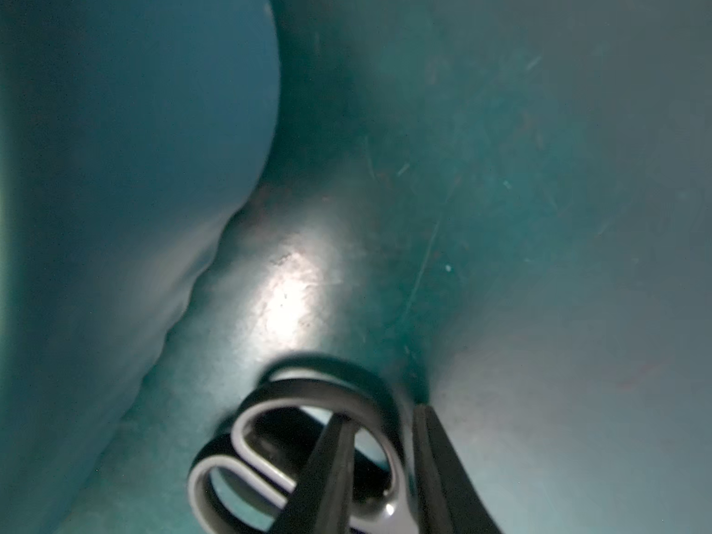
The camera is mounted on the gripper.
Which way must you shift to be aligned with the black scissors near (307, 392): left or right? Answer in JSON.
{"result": "left"}
